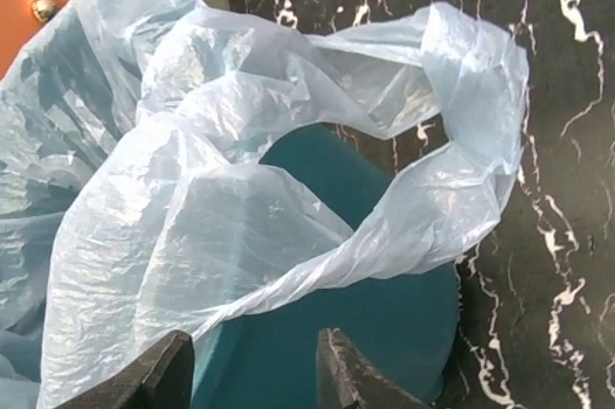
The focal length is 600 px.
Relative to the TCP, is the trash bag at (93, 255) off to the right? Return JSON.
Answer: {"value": false}
